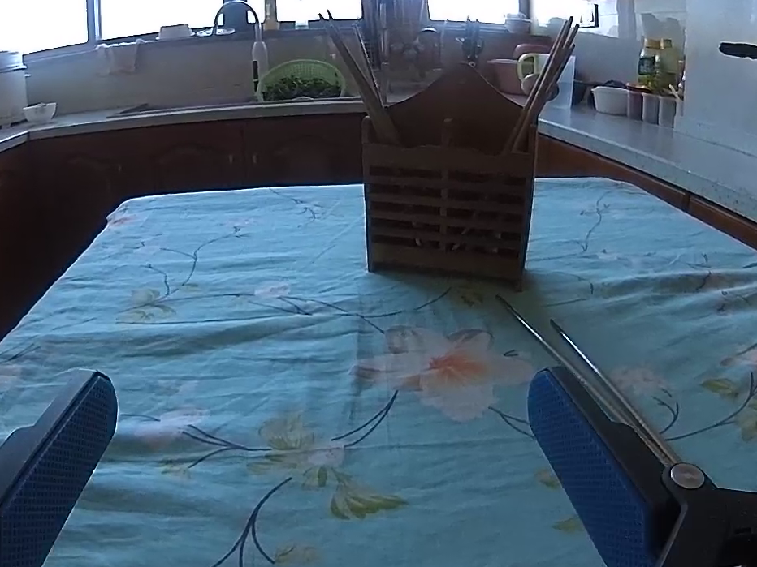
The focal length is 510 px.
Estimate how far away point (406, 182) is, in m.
0.452
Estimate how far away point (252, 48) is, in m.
1.996
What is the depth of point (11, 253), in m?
1.365
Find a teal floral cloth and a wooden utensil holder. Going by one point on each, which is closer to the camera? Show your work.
Teal floral cloth: at (322, 519), depth ≈ 21.7 cm
Wooden utensil holder: at (443, 208), depth ≈ 44.7 cm
Compare the depths: 21.7 < 44.7
Closer: teal floral cloth
